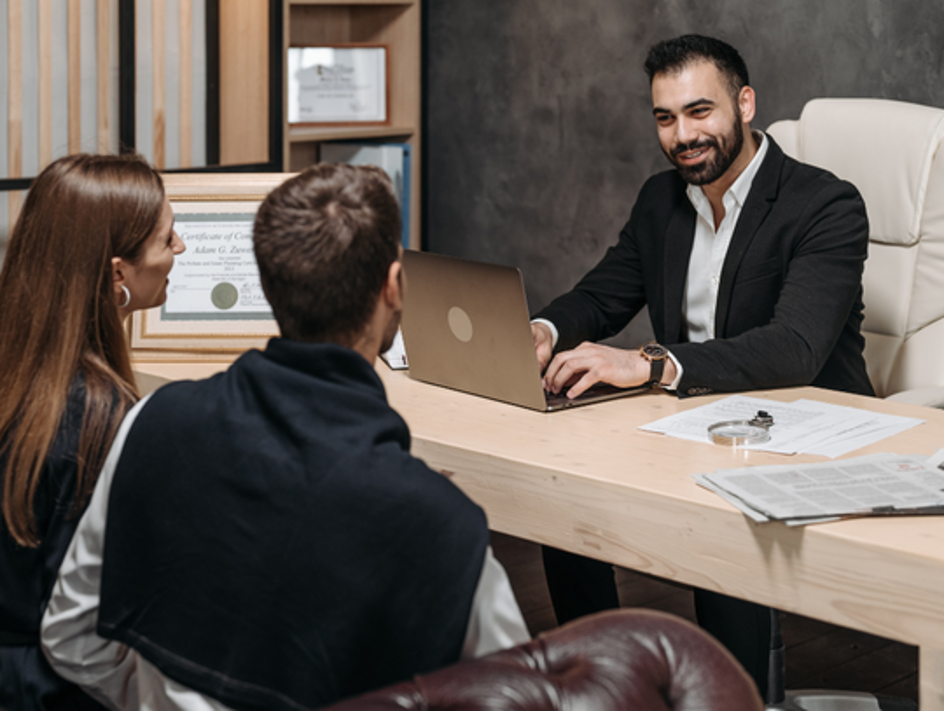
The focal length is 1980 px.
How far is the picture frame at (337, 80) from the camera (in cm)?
463.5
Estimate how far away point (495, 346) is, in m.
3.053
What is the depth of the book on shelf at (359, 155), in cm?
468.1
